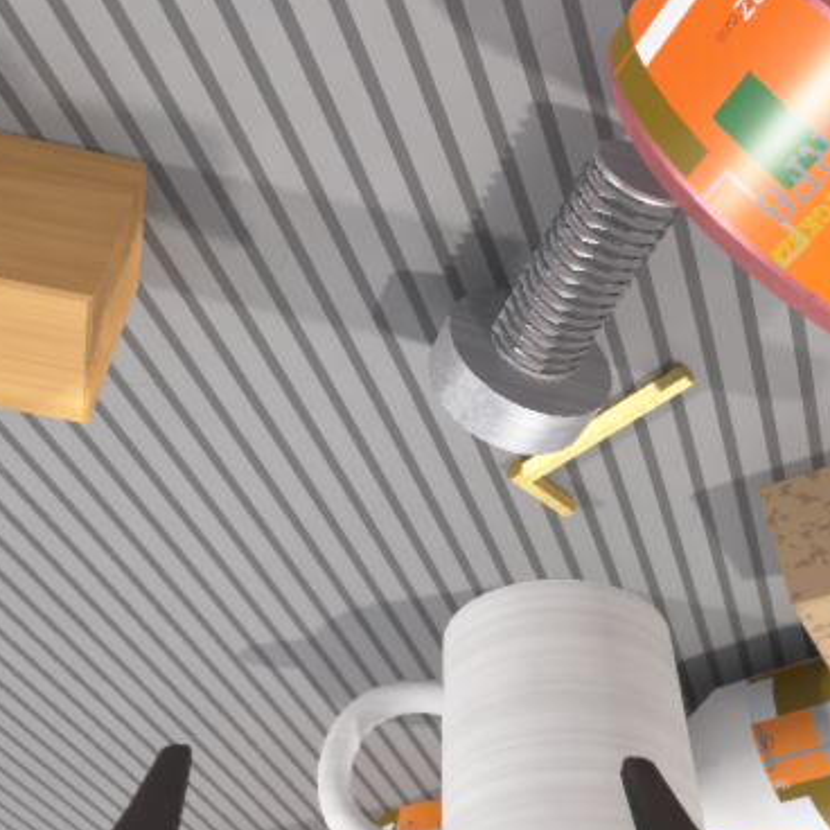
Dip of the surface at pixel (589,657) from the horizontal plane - 90°
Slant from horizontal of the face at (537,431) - 9°
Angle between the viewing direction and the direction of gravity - 46°
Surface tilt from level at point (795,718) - 86°
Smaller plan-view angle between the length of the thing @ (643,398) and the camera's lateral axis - 46°
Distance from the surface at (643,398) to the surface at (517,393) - 5.4 cm
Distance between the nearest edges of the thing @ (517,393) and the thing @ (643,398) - 2.1 cm
